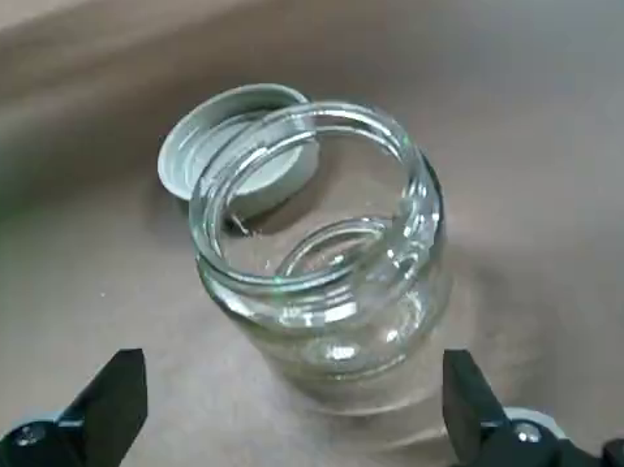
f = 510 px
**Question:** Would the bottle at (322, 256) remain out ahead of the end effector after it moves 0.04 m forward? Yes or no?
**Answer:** Yes

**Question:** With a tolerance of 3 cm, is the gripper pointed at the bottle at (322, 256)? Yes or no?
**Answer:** Yes

